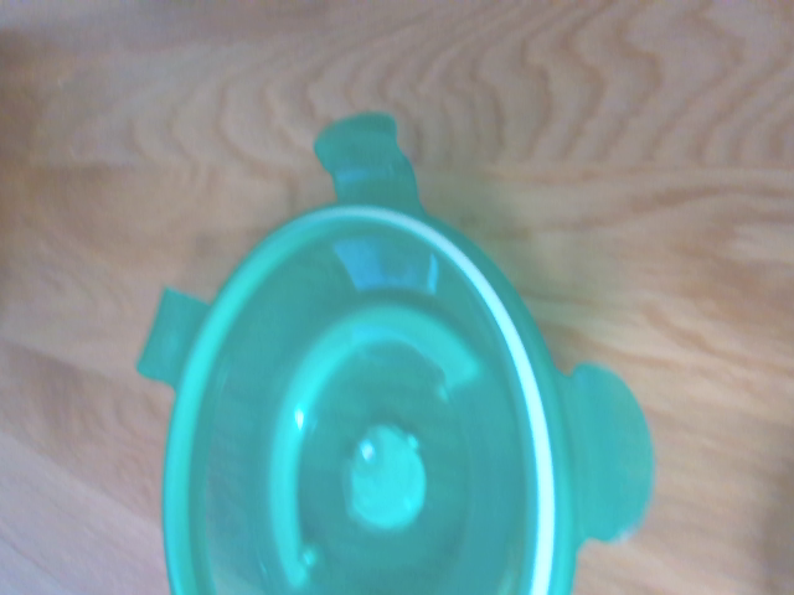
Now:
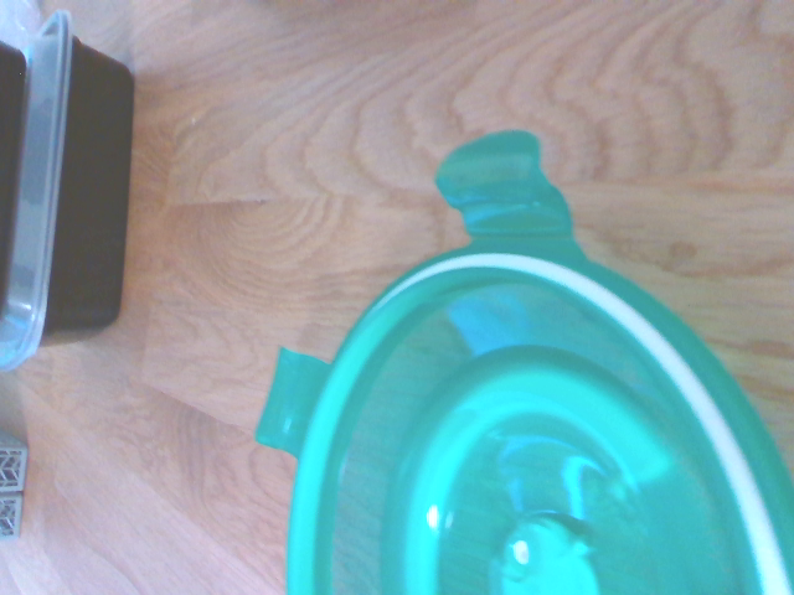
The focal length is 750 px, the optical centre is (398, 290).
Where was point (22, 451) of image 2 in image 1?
out of view
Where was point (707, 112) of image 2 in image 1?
[492, 118]
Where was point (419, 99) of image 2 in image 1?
[277, 86]
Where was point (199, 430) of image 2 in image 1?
[64, 379]
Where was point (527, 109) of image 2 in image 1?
[364, 103]
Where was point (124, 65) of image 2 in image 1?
out of view
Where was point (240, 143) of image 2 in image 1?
[108, 110]
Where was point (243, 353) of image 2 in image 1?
[110, 307]
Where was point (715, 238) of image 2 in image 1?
[493, 214]
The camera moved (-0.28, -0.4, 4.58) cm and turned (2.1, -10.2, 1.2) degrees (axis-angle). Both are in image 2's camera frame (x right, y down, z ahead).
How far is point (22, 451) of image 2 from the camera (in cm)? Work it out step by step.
Match in image 1: out of view, so can't triangulate
Depth by eye ≈ 57.8 cm
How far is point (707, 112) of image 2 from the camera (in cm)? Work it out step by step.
Match in image 1: (492, 118)
Lens distortion: small
Corrected for the turn = (492, 118) rotated by (-2.1, 10.2, -1.2) degrees = (627, 137)
Disparity in x = 627 − 707 = -80 px
Pixels from centre = 627 − 398 = 229 px
Depth = (focal length × move right − pixels from centre × move ahead) / disparity = (750 × (-0.28) − 229 × 4.58) / (-80) = (-210 − 1048.82) / (-80) = -1258.82 / (-80) = 15.7 cm
